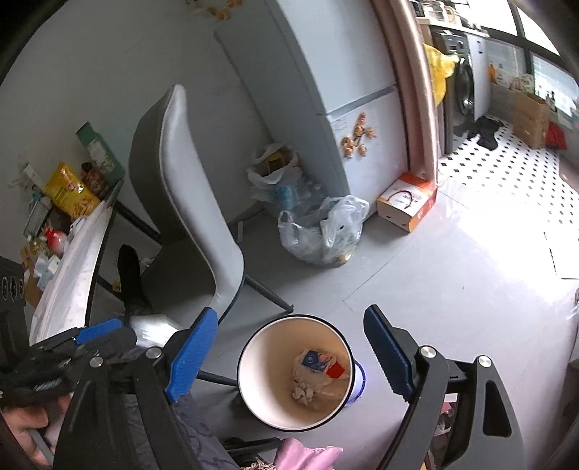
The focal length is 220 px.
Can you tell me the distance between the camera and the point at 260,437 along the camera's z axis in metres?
0.60

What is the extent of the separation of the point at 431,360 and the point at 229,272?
519mm

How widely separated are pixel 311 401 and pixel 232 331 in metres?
0.54

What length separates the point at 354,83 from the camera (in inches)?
23.51

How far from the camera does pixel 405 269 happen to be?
0.83m

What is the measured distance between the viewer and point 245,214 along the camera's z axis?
4.352ft

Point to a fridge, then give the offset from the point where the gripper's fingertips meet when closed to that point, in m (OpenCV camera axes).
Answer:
[325,90], offset (0.113, -0.537, 0.442)

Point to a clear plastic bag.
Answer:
(321, 231)

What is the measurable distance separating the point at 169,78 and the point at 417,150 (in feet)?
4.02

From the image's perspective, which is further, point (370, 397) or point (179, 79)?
point (179, 79)

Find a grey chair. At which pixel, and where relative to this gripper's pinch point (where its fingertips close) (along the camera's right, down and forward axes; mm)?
[188, 202], offset (-196, -124, 261)

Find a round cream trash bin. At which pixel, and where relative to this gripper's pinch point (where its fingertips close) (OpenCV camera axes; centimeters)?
(250,347), offset (-8.6, 17.7, 31.1)

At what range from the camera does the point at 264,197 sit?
39.43 inches

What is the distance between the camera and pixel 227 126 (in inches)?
38.30

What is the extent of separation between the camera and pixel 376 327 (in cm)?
9.6

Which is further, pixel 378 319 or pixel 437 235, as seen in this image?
pixel 437 235

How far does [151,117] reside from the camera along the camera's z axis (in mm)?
470

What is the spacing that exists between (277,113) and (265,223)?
25.11 inches

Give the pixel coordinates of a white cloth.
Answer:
[72,271]

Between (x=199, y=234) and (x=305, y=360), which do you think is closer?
(x=199, y=234)

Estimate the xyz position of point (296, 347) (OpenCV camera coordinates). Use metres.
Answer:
(0.018, 0.265, 0.552)

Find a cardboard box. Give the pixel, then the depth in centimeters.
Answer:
(405, 201), 89.5 centimeters

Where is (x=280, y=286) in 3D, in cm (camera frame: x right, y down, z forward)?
(-4.0, 17.5, 99.8)
